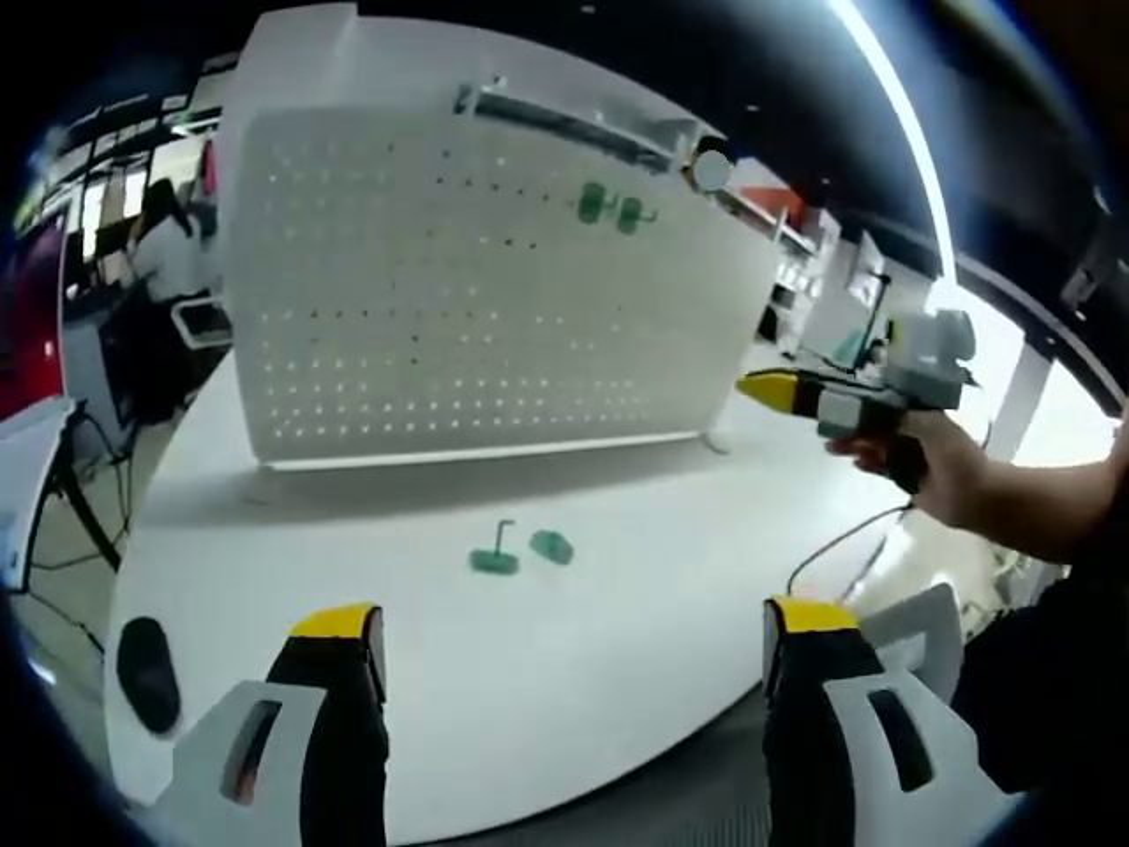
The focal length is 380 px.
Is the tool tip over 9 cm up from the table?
yes
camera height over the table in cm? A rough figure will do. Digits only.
29
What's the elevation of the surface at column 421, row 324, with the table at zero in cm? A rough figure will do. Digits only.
17
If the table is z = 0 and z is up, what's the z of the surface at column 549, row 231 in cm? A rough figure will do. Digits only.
28
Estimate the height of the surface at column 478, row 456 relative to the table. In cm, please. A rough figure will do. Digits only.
0
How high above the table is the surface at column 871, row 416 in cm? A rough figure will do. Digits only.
24
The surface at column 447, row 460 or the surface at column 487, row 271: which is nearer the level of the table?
surface at column 447, row 460
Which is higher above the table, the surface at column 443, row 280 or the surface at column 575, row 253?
surface at column 575, row 253
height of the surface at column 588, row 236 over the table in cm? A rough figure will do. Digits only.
28
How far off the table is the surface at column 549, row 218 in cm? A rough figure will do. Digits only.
29
